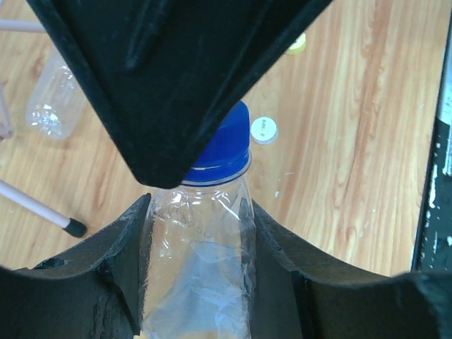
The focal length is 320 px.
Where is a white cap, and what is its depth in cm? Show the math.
Pixel: (264, 125)
Endpoints: (263, 117), (263, 144)
Size in pixels = 144 - 117 = 27 px
Real size: about 3.1 cm
Depth = focal length * real size / size in pixels = 320 * 3.1 / 27 = 36.7 cm
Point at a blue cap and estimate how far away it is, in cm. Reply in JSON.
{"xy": [221, 161], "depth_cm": 9.9}
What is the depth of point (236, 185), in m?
0.11
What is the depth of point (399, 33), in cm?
35.0
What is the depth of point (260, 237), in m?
0.10
